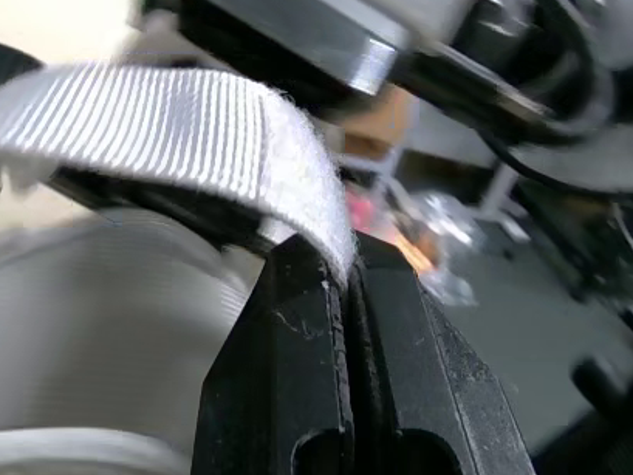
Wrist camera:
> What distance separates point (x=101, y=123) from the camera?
77 mm.
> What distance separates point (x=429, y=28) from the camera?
97 mm.
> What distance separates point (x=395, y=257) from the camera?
87 mm.
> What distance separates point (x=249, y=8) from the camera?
98 mm.
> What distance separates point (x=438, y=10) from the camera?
96 mm.
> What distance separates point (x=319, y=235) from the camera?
82 mm.
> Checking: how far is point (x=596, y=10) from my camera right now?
276 mm.
